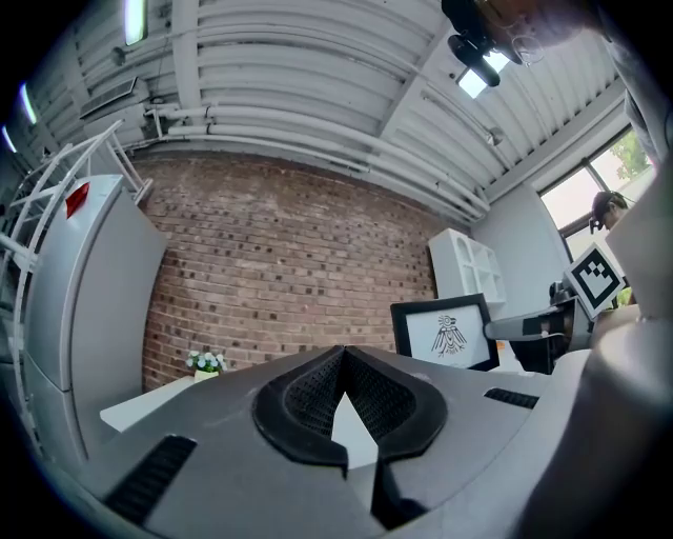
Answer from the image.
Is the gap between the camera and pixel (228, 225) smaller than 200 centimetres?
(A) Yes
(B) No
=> (A)
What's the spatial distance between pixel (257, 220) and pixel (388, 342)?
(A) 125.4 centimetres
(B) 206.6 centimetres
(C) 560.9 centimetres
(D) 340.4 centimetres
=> (A)
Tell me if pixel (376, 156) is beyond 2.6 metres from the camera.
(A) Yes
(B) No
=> (B)
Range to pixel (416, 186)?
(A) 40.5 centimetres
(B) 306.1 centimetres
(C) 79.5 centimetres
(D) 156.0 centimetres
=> (D)
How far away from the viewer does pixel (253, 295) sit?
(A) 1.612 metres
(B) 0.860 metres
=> (B)
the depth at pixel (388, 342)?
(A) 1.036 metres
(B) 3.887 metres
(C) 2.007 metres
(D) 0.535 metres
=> (A)
